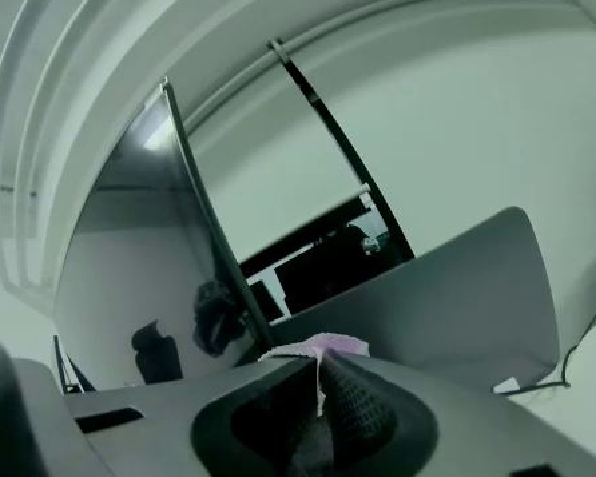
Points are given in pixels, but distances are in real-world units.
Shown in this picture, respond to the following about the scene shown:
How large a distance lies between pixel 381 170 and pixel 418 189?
108mm

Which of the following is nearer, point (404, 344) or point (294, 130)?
point (404, 344)

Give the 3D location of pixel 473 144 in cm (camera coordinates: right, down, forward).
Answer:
(45.2, -25.6, 39.5)

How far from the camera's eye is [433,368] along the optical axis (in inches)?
7.08

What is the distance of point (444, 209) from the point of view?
16.80 inches

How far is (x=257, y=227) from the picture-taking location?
2.027 ft

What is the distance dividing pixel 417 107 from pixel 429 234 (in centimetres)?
35.8

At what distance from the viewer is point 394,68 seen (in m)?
0.48

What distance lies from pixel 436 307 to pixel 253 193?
575mm

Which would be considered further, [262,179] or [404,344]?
[262,179]

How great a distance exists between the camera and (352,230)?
0.51 metres

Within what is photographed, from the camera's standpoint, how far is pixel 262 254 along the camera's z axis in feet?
1.97

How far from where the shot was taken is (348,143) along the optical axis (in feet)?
1.72

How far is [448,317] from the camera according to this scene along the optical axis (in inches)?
7.03

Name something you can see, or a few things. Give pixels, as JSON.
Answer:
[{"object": "cloth", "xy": [324, 346]}]

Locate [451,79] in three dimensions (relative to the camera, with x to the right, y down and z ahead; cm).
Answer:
(43.0, -47.9, 41.2)

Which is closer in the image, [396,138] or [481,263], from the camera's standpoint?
[481,263]

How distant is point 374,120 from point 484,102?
33.6 centimetres
